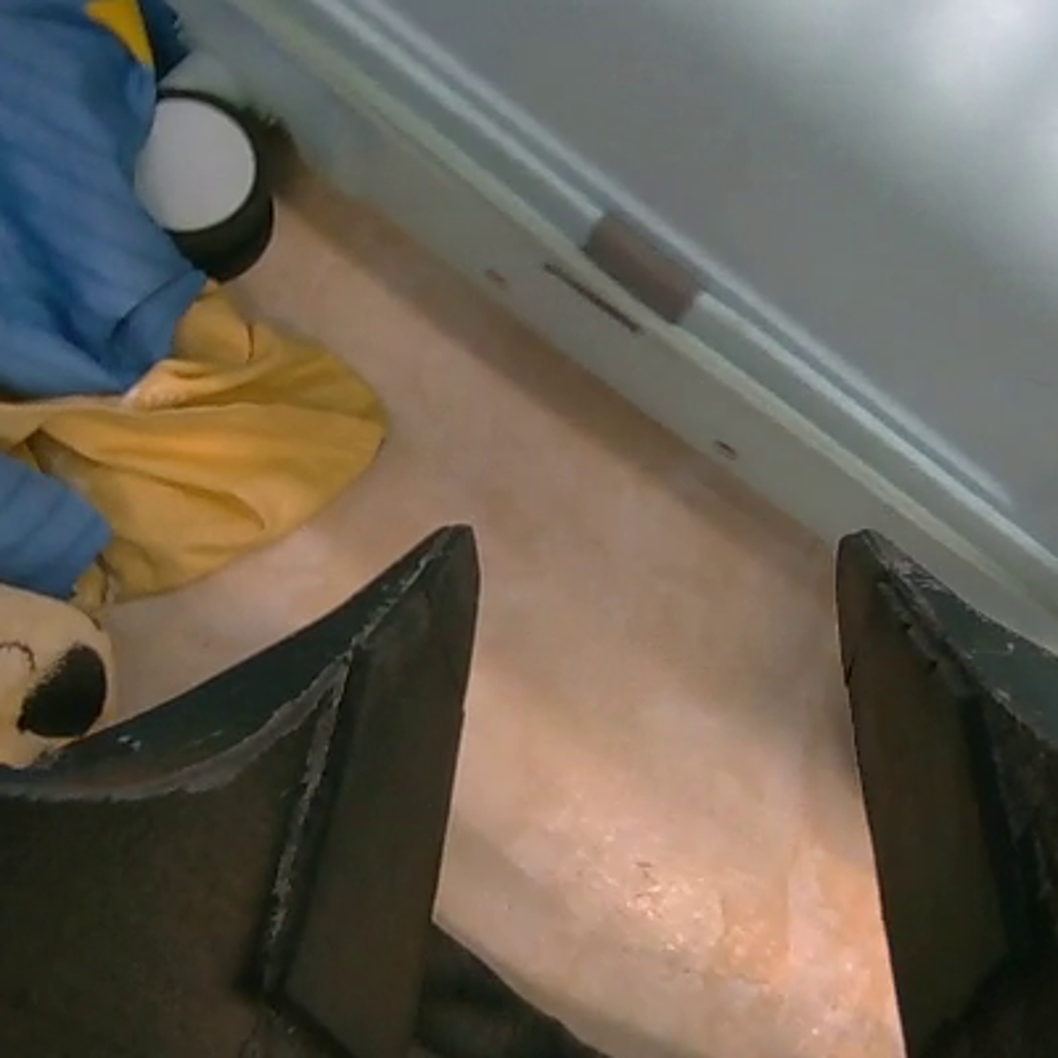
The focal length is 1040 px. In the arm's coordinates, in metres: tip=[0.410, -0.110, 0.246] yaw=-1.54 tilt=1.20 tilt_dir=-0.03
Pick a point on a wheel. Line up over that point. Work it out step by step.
Wheel: at (199, 173)
Going straight down, the gripper lands at: (576, 687)
Error right in the picture ≈ -0.128 m
Error up in the picture ≈ 0.154 m
Picture right, in the arm's axes = (cos(yaw), sin(yaw)) = (cos(-1.54), sin(-1.54)) = (0.031, -1.000)
Picture up, in the arm's axes = (-sin(yaw), cos(yaw)) = (1.000, 0.031)
Move = error right × picture right + error up × picture up = -0.128 × (0.031, -1.000) + 0.154 × (1.000, 0.031) = (0.150, 0.133) m
Goal = tip + move = (0.410, -0.110) + (0.150, 0.133) = (0.560, 0.023) m
Length of the move = √(0.150² + 0.133²) = 0.200 m
Lined up before moving (within 0.02 m)? 0.200 ≥ 0.02, so no
